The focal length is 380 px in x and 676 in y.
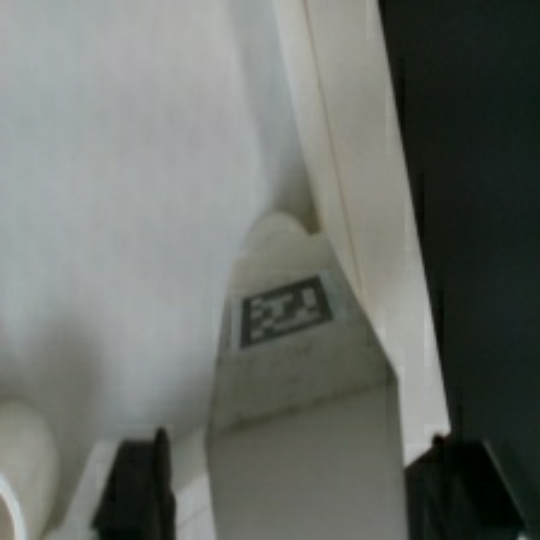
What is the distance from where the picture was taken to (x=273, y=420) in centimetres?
6.2

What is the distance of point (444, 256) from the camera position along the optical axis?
156mm

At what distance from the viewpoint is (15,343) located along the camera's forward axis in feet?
0.490

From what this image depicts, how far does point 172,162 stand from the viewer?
0.471ft

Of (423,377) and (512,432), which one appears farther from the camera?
(512,432)

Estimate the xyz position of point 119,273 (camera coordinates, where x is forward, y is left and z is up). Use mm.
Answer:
(148, 60, -2)

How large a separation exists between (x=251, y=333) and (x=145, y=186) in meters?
0.079

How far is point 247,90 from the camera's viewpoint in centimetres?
14.2

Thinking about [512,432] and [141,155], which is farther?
[512,432]

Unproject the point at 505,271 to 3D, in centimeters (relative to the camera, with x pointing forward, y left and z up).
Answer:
(15.8, -9.5, -0.1)

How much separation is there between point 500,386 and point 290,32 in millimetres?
125

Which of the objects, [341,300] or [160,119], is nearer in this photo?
[341,300]

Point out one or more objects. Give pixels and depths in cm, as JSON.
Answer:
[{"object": "panel", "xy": [121, 194], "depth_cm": 14.4}]

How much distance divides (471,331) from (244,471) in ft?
0.432

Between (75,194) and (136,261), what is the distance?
0.026 meters

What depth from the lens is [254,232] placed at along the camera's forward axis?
0.144 meters

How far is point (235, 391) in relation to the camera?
69 mm

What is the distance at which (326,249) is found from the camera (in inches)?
4.54
